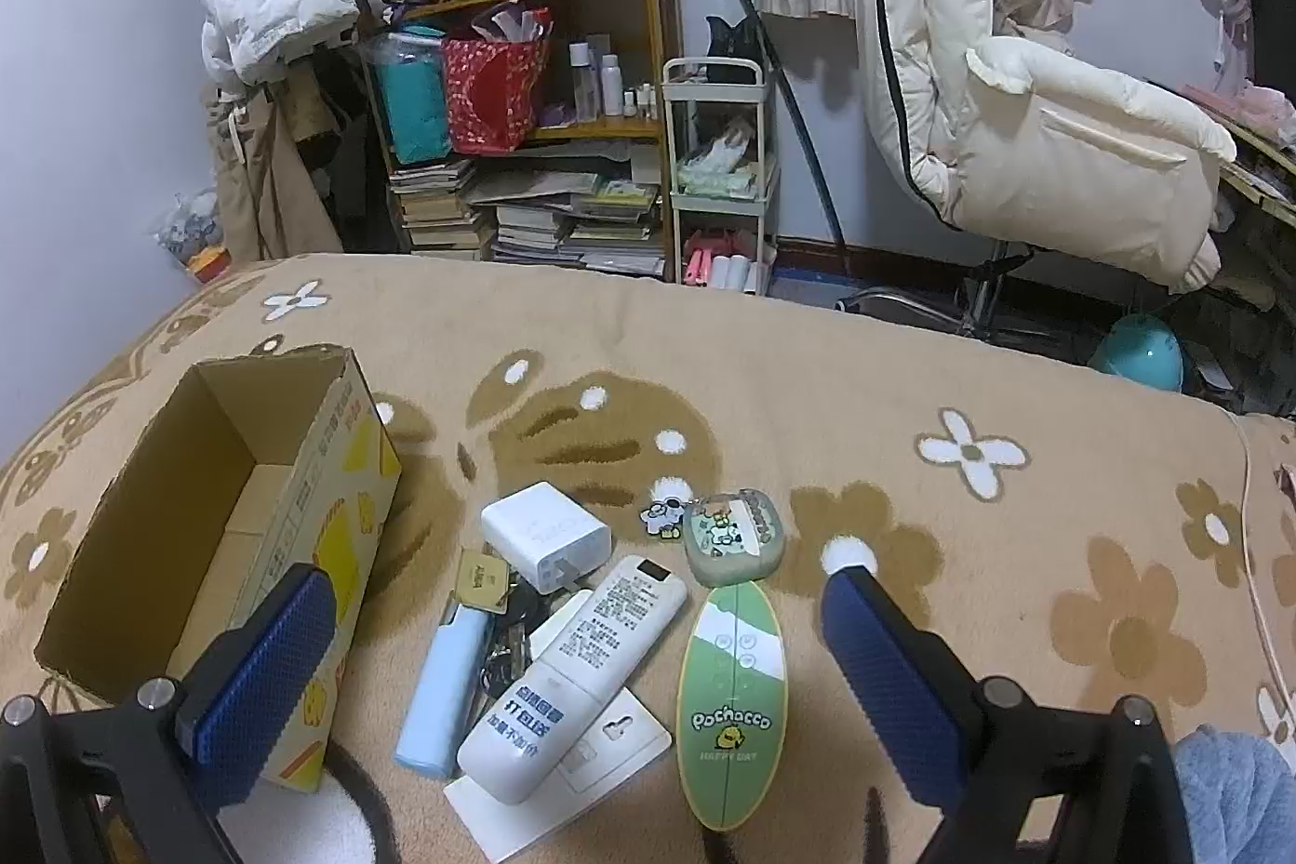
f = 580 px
From the camera's view, to reach the cardboard box at <207, 530>, which way must the rounded grey-green cartoon case at <728, 530> travel horizontally?
Answer:
left
Does the pale blue slim plastic lighter at <442, 688> have to shift right or left so it's in the horizontal middle of the photo?
Answer:
right
Picture-wise, is the white square plug charger at <547, 530> up or down from the pale blue slim plastic lighter at <442, 688>?
Answer:
up
